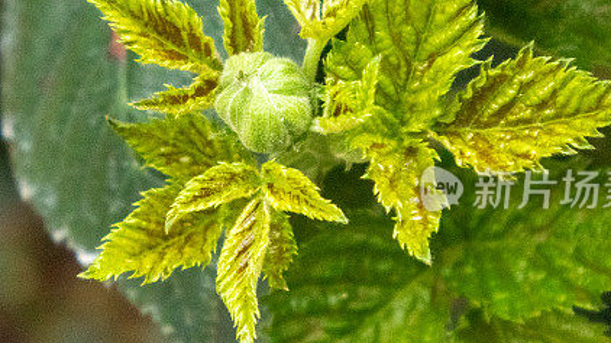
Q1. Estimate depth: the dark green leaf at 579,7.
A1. 0.213 m

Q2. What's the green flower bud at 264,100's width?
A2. 0.015 m

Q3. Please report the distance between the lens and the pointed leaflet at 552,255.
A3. 0.208 m

